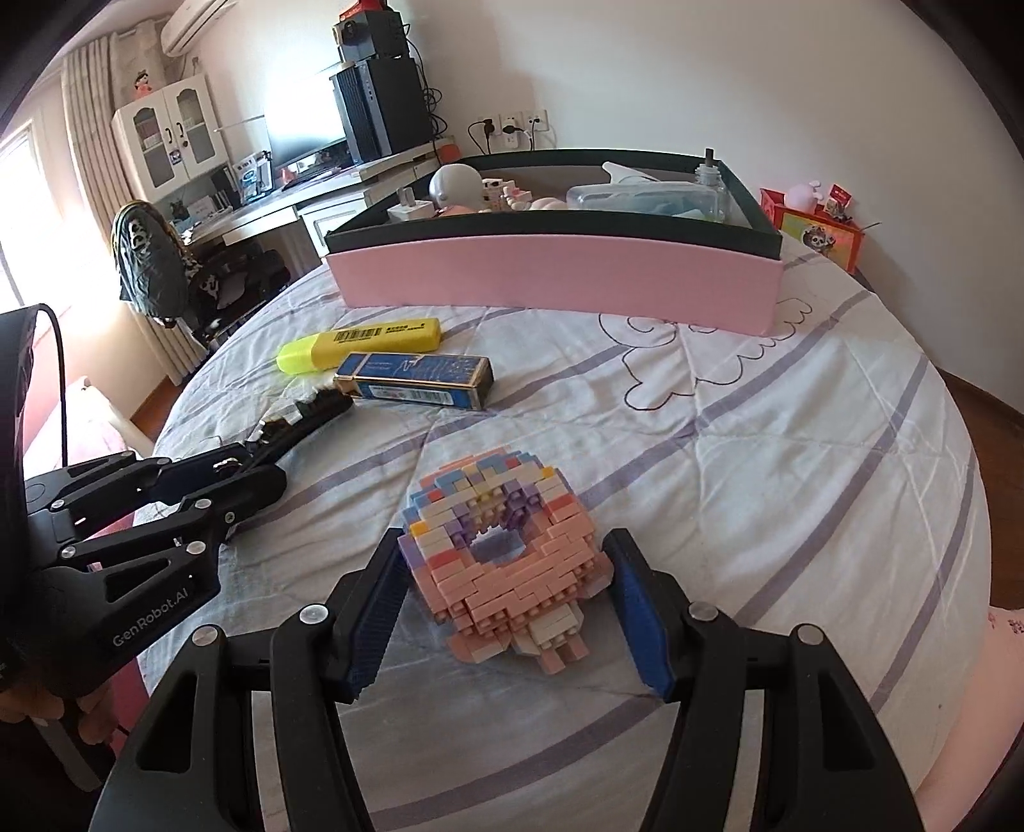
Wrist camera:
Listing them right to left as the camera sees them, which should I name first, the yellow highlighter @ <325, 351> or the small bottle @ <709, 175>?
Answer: the small bottle
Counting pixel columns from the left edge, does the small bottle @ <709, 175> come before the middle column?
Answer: no
